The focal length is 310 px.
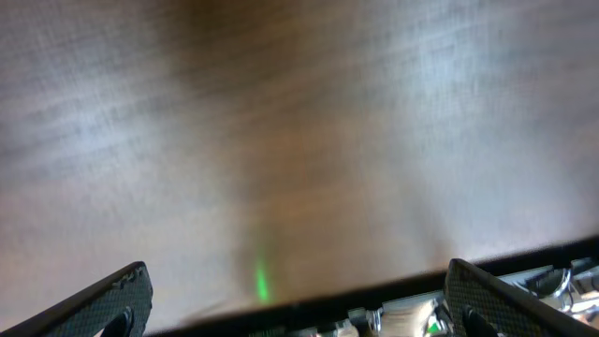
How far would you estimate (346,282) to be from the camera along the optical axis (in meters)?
0.319

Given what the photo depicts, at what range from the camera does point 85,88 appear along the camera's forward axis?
87mm

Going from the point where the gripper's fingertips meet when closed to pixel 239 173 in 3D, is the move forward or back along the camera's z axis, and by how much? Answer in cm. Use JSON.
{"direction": "forward", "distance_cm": 3.8}

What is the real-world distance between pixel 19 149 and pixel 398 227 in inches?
8.11

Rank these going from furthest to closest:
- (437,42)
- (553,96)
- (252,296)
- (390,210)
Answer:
(252,296) > (390,210) > (553,96) > (437,42)

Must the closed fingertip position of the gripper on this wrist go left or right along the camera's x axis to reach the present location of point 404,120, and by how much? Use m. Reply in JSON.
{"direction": "right", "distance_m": 0.043}

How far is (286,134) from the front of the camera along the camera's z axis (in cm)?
11.7

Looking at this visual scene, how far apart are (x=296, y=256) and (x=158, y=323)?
8.45 inches

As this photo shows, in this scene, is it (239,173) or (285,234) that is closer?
(239,173)

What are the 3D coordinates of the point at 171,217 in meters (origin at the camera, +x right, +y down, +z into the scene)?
(-0.065, 0.024, 0.153)

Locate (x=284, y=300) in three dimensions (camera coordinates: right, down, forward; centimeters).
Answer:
(-1.9, 14.8, 34.0)

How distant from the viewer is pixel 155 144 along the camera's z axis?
11.0 cm

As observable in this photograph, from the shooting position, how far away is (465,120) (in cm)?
12.8

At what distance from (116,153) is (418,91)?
0.112 m

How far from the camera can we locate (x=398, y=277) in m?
0.342

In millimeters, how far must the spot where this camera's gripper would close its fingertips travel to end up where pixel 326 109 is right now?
58

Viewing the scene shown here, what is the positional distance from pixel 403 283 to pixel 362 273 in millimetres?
98

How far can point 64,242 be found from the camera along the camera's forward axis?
0.155 m

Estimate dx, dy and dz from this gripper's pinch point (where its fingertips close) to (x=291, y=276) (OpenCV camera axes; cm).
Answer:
(-0.7, 6.2, 17.5)

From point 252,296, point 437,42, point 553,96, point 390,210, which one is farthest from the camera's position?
point 252,296

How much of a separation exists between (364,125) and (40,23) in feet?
0.334

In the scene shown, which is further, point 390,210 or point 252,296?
point 252,296

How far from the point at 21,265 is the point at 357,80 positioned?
0.203m

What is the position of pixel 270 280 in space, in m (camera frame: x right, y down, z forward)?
(-0.026, 0.098, 0.267)

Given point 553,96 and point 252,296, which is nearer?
point 553,96

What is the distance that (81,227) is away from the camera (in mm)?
146

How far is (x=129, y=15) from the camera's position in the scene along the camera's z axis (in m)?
0.073
